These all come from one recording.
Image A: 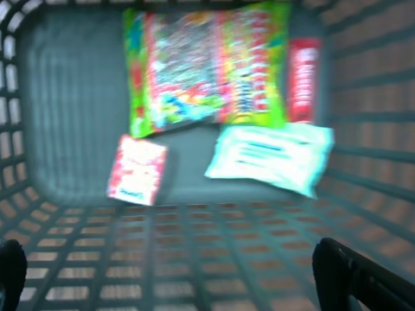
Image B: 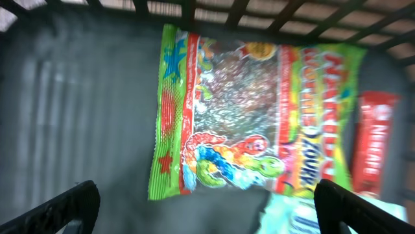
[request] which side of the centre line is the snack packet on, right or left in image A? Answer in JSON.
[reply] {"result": "left"}
